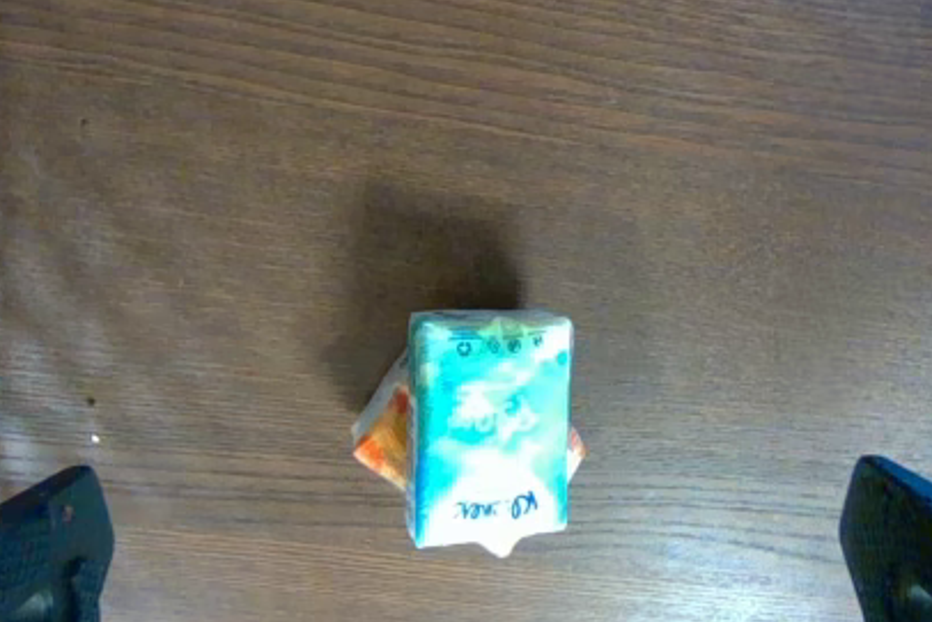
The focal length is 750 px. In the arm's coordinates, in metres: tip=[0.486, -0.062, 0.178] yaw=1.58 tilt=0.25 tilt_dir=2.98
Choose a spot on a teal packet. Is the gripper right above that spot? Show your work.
Teal packet: pixel (485, 428)
Spot straight below the gripper: (456, 228)
Error right in the picture ≈ 0.008 m
Error up in the picture ≈ -0.056 m
Picture right, in the arm's axes = (cos(yaw), sin(yaw)) = (cos(1.58), sin(1.58)) = (-0.009, 1.000)
Picture up, in the arm's axes = (-sin(yaw), cos(yaw)) = (-1.000, -0.009)
Move = error right · picture right + error up · picture up = 0.008 · (-0.009, 1.000) + (-0.056) · (-1.000, -0.009) = (0.056, 0.009) m
Target = tip + move = (0.486, -0.062) + (0.056, 0.009) = (0.542, -0.053) m
Distance to move = √(0.056² + 0.009²) = 0.057 m
Lined up (within 0.02 m)? 0.057 ≥ 0.02, so no
